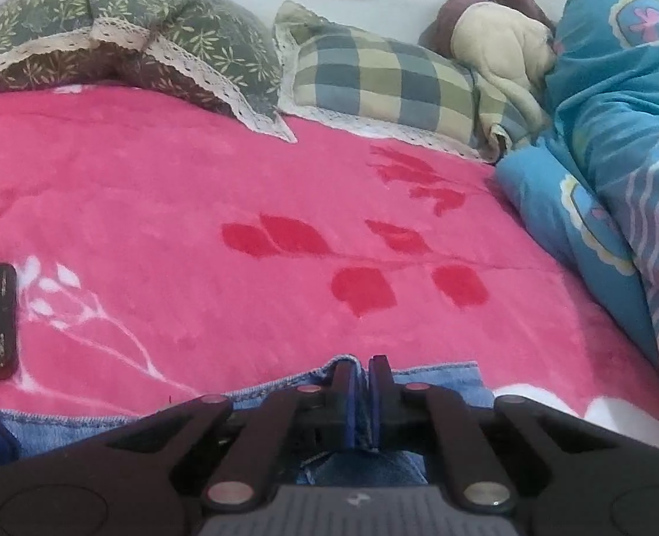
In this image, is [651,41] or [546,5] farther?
[546,5]

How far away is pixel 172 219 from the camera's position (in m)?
0.27

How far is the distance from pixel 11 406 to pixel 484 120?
585mm

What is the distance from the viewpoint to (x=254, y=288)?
252 millimetres

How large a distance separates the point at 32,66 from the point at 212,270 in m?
0.32

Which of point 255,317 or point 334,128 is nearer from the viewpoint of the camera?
point 255,317

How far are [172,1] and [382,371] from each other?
1.434 ft

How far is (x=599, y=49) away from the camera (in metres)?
0.45

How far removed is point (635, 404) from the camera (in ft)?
0.88

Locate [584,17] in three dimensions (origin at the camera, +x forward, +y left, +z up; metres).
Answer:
(0.469, -0.356, 0.361)

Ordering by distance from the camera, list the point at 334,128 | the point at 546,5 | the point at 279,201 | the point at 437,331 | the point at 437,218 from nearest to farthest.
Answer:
the point at 437,331, the point at 279,201, the point at 437,218, the point at 334,128, the point at 546,5

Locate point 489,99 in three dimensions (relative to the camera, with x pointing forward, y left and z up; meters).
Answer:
(0.551, -0.220, 0.237)

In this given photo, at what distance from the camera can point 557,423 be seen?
77mm

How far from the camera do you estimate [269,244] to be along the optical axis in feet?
0.94

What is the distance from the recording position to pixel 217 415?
83 mm

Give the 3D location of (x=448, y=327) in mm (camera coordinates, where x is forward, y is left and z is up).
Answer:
(279, -78, -39)

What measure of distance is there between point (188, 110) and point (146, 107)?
43 millimetres

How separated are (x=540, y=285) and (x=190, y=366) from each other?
0.980 ft

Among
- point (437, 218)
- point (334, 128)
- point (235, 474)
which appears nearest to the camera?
point (235, 474)

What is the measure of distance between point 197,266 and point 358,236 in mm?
129

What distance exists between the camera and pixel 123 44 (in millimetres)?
349

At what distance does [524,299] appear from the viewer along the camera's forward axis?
1.092ft

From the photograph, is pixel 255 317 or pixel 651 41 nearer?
pixel 255 317
